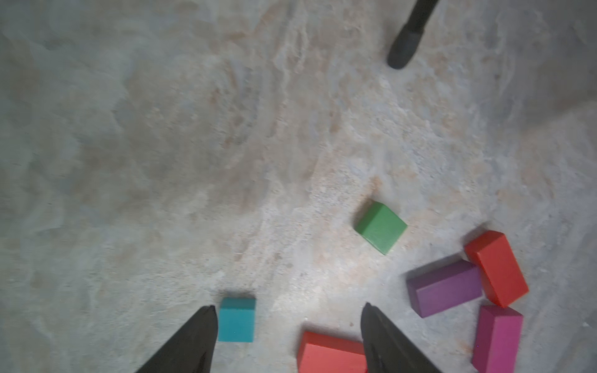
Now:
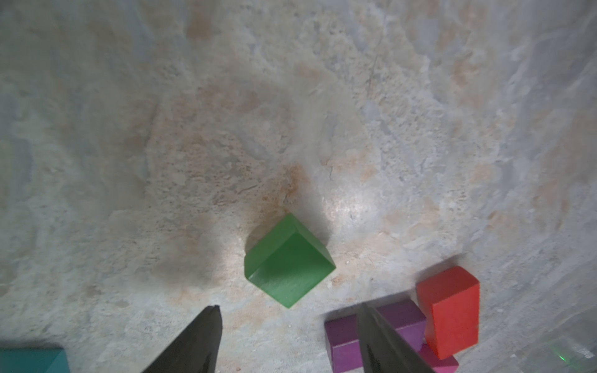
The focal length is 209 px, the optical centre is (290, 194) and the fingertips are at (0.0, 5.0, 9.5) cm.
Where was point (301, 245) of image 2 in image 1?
[388, 211]
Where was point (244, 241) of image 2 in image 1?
[352, 221]
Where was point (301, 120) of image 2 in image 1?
[375, 155]
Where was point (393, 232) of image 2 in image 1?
[436, 209]
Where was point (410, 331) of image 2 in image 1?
[468, 276]
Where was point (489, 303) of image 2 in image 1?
[530, 263]
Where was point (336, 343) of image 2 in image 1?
[419, 287]
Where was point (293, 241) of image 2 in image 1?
[383, 209]
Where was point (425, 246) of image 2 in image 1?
[460, 216]
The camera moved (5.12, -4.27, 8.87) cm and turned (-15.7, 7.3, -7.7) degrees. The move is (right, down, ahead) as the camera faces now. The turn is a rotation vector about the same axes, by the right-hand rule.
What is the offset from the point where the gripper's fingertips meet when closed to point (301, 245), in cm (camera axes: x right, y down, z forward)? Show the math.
Match in image 1: (388, 211)
Lens distortion: small
Corrected for the turn = (388, 211) rotated by (15.7, -7.3, 7.7) degrees = (359, 165)
Parallax in y = 165 - 245 = -80 px
Pixels from centre = 165 - 194 = -29 px
Depth = (focal length · move down - pixels from centre · move ahead) / parallax = (209 · (-4.27) - (-29) · 8.87) / (-80) = (-892.43 - (-257.23)) / (-80) = -635.2 / (-80) = 7.9 cm
Right of the camera = (x - centre x) · depth / focal length = (301 - 290) · 7.9 / 209 = 0.4 cm
Down from the camera = (y - centre y) · depth / focal length = (245 - 194) · 7.9 / 209 = 1.9 cm
Offset = (right, down, depth) - fingertips = (0.4, 1.9, 7.9) - (0.0, 5.0, 9.5) = (0.4, -3.1, -1.6) cm
Between the fingers? no
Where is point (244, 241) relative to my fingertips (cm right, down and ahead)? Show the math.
Match in image 1: (352, 221)
Lens distortion: small
Corrected for the turn = (352, 221) rotated by (15.7, -7.3, 7.7) degrees = (324, 170)
Parallax in x = 324 - 244 = 80 px
Pixels from centre = 324 - 290 = 34 px
Depth = (focal length · move right - pixels from centre · move ahead) / parallax = (209 · 5.12 - 34 · 8.87) / 80 = (1070.08 - 301.58) / 80 = 768.5 / 80 = 9.6 cm
Right of the camera ≈ -2.1 cm
Down from the camera ≈ 2.0 cm
Offset = (right, down, depth) - fingertips = (-2.1, 2.0, 9.6) - (0.0, 5.0, 9.5) = (-2.1, -3.0, 0.1) cm
Between the fingers? no
